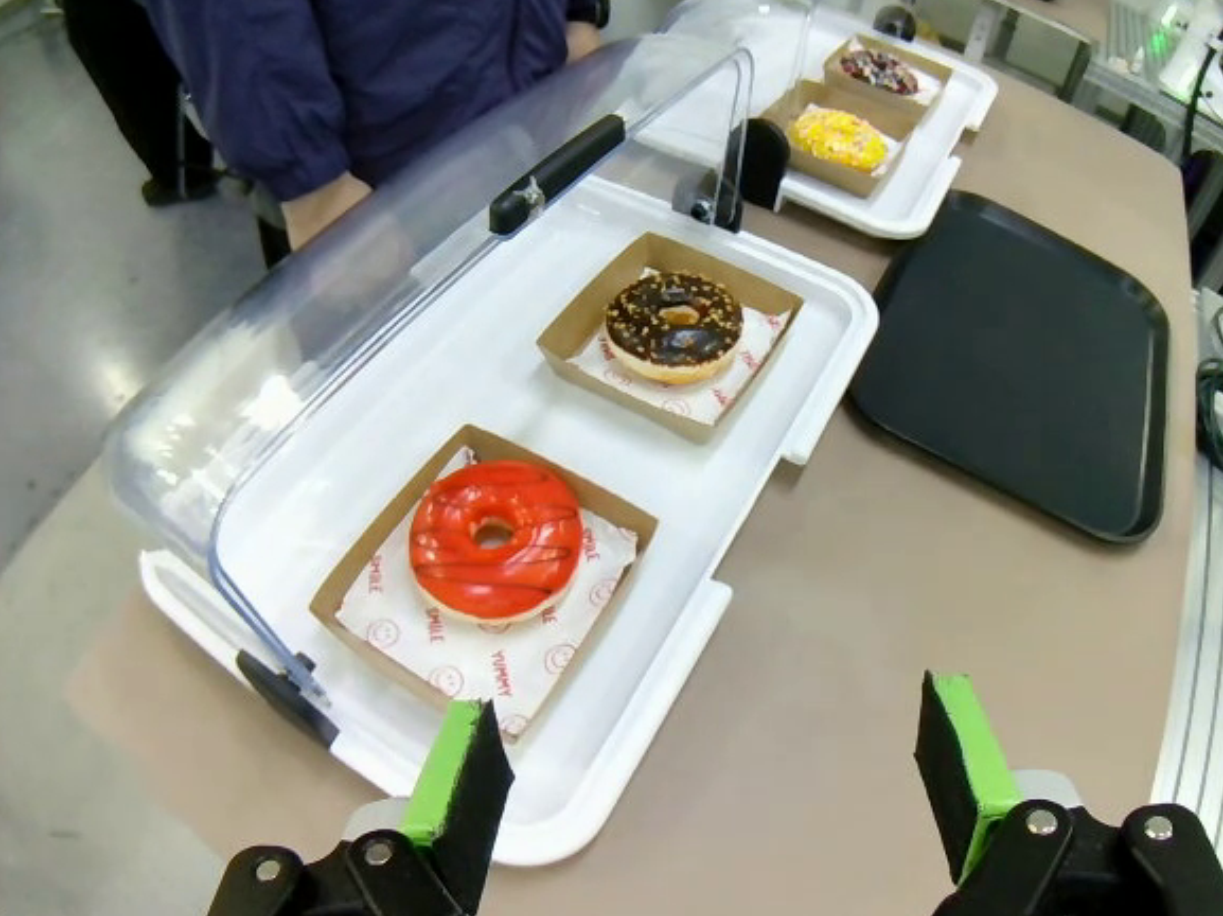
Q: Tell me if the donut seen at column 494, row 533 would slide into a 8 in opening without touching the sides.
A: Yes
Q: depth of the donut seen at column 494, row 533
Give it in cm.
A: Roughly 40.0 cm
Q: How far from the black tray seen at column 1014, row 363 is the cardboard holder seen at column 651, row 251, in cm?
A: Roughly 29.7 cm
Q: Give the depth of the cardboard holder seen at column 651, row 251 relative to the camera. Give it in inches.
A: Roughly 21.6 in
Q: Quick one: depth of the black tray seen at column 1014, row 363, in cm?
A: Roughly 56.4 cm
